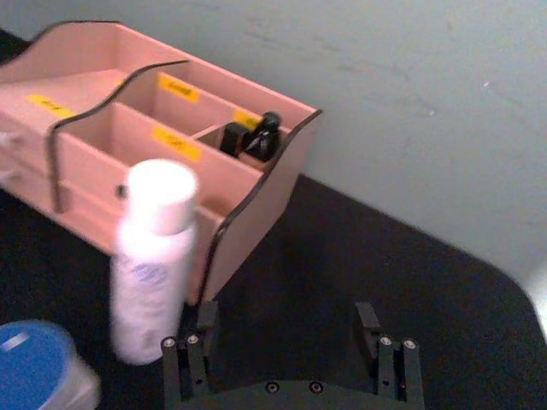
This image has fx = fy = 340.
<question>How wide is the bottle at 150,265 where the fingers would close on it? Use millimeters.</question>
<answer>I'd say 42 millimeters.</answer>
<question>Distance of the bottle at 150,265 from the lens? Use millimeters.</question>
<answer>Around 177 millimeters.</answer>
